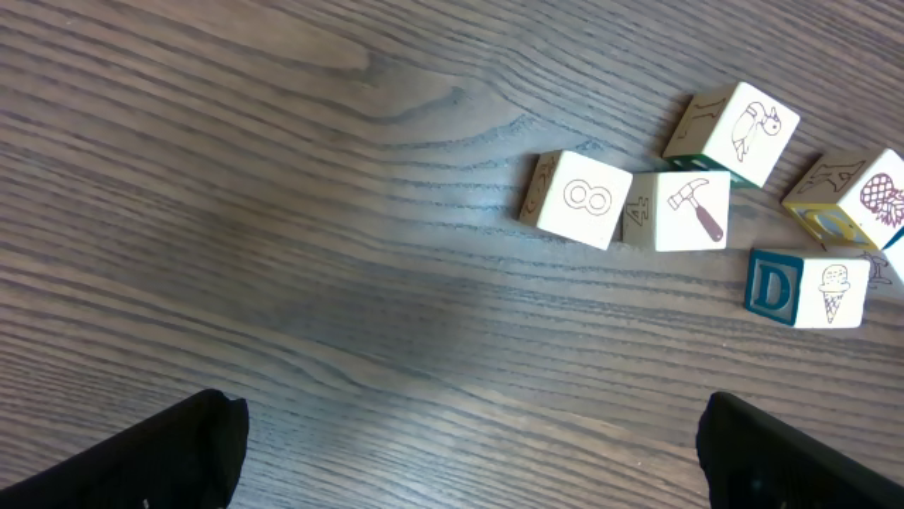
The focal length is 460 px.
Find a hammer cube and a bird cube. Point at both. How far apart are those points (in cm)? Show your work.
Hammer cube: at (675, 207), depth ≈ 17.3 cm
Bird cube: at (736, 126), depth ≈ 17.1 cm
Gap across the image ≈ 3.8 cm
Depth gap = 17.3 − 17.1 = 0.2 cm
Distance = √(gap across the image² + depth gap²) = √(3.8² + 0.2²) = 3.8 cm
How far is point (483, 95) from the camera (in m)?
0.19
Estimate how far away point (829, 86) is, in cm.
20.4
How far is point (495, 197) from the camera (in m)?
0.20
